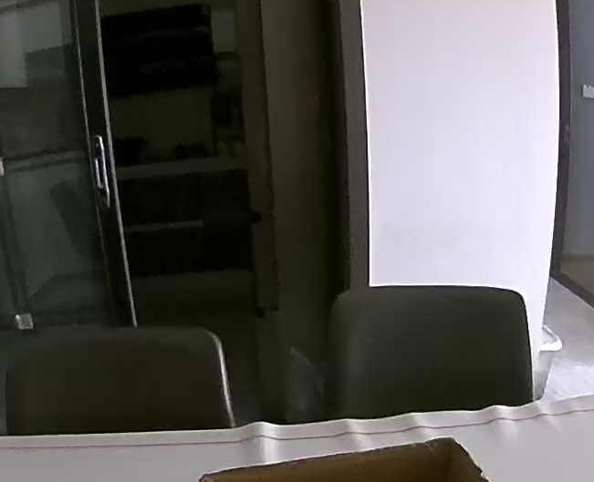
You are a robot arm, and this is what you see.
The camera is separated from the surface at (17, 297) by 5.4 feet.
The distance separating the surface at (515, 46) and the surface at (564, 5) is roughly 8.2 feet.
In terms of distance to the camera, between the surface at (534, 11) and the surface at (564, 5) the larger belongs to the surface at (564, 5).
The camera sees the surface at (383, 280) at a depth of 5.4 feet.
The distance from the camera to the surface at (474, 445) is 2.3 feet.
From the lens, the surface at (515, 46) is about 4.9 feet away.
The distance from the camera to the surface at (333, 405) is 3.2 feet.
